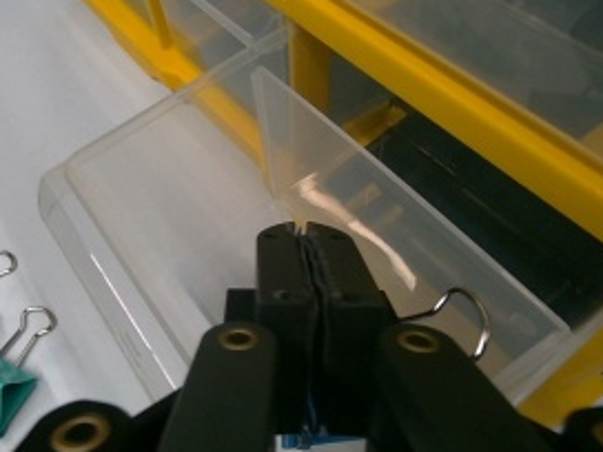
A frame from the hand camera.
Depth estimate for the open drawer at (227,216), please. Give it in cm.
20.4

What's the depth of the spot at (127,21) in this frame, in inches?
11.4

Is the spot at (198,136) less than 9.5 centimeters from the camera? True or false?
False.

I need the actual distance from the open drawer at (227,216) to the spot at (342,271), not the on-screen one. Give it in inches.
4.8

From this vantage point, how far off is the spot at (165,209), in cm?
17.2

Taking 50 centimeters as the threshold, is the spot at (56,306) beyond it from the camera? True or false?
False.

